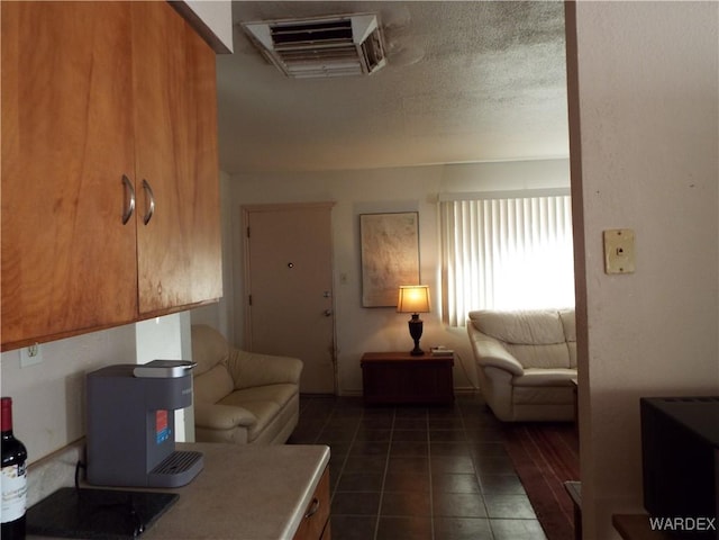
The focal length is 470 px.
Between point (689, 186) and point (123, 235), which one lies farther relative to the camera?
point (689, 186)

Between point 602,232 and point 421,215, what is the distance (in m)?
3.69

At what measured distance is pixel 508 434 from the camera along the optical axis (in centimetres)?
373

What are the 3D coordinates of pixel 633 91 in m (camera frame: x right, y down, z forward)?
(0.72, -0.47, 1.24)

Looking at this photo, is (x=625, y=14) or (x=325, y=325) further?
(x=325, y=325)

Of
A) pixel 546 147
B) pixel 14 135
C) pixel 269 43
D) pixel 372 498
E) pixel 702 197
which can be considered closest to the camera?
pixel 14 135

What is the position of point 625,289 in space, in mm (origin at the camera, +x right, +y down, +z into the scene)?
(703, 52, 1246)

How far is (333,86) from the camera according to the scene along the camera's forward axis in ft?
8.80

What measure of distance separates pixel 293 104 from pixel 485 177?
2554 mm

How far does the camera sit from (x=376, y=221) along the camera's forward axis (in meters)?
4.92

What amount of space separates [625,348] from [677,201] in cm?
41

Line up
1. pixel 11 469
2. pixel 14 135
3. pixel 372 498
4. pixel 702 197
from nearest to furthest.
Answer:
pixel 14 135
pixel 11 469
pixel 702 197
pixel 372 498

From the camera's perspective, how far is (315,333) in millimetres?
4996

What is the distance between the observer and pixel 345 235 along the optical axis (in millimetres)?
4988

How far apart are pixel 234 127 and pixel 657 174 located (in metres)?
2.88

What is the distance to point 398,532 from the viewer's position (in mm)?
2383

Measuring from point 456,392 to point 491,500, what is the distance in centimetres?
219

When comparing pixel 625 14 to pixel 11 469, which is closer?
pixel 11 469

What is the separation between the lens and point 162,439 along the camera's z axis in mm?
1274

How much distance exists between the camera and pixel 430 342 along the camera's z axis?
4.90m

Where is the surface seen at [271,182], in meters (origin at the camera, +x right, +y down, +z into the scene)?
(-0.95, -0.94, 5.07)

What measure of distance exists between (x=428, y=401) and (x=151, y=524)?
12.1 ft

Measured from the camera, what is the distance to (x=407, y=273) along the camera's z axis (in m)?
4.91
